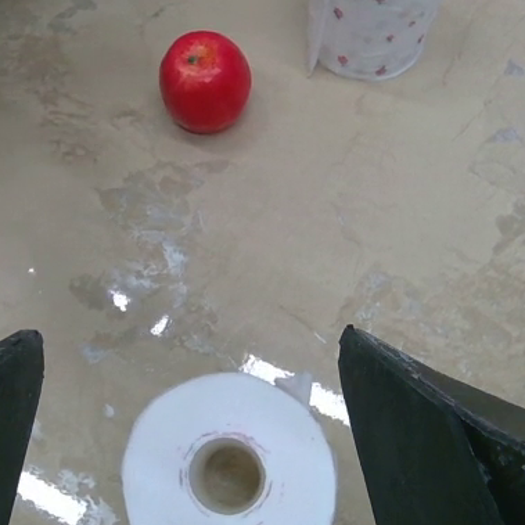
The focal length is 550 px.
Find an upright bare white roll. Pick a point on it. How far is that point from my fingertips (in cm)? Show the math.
Where the fingertips would meet: at (188, 340), depth ~ 14.9 cm
Upright bare white roll: at (227, 499), depth ~ 28.0 cm
Ahead = object depth - fingertip depth = 28.0 - 14.9 = 13.1 cm
Right of the fingertips ~ 1.9 cm
Down from the fingertips ~ 9.8 cm
Straight-line distance = sqrt(ahead**2 + right**2 + down**2) = sqrt(13.1**2 + 1.9**2 + 9.8**2) = 16.5 cm
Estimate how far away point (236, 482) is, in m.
0.28
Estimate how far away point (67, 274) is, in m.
0.45
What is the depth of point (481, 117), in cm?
46.2
